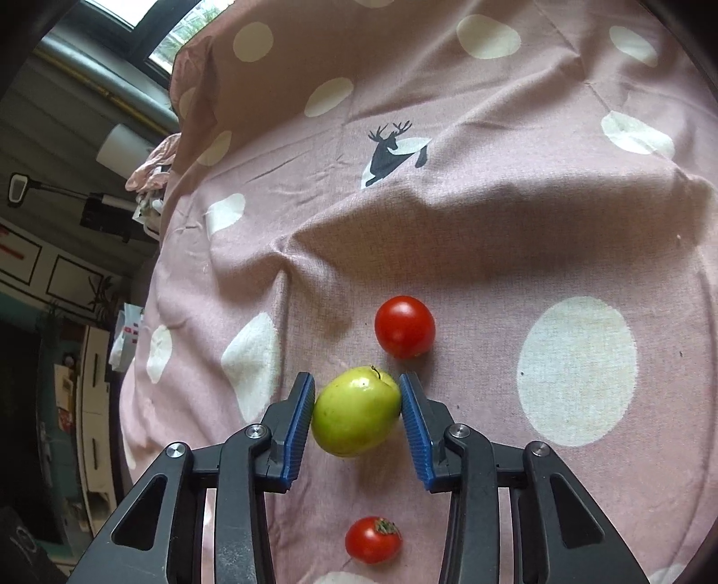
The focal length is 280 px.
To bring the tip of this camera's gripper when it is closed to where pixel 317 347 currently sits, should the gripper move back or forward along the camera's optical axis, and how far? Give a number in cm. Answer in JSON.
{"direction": "forward", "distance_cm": 2.9}

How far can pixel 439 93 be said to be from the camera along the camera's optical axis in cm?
18.0

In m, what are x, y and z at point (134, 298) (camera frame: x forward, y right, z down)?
(1.483, -1.572, -0.070)

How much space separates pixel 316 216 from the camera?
15.6 centimetres

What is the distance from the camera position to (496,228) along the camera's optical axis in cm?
11.6

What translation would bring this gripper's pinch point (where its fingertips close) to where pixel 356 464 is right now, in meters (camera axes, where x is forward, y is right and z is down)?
(0.005, -0.002, 0.048)

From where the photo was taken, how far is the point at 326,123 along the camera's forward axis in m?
0.238

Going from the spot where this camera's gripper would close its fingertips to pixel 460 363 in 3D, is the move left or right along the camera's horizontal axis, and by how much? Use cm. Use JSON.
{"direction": "right", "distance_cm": 4.9}

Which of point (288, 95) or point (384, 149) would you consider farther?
point (288, 95)

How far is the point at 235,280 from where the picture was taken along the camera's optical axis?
18.9cm

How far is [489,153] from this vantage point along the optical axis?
0.124m

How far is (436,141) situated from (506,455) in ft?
0.512

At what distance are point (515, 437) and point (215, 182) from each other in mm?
408

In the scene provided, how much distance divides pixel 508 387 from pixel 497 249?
0.066 m

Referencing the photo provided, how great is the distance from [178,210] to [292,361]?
35.3 cm

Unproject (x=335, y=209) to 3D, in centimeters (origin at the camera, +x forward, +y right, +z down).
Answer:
(14.8, -1.2, -5.5)

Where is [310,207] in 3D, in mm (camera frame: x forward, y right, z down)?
(206, -37, -79)

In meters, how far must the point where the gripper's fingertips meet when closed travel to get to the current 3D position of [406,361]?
0.028

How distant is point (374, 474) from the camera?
0.419ft

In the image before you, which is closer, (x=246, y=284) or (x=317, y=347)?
(x=317, y=347)

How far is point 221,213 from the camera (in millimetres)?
262

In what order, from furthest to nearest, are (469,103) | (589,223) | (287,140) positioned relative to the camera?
(287,140) → (469,103) → (589,223)

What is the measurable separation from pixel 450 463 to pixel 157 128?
1.182 meters

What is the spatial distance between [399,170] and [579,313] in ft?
0.389

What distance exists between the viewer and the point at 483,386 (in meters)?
0.118

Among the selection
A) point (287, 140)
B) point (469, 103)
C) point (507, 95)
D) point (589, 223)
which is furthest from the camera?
point (287, 140)
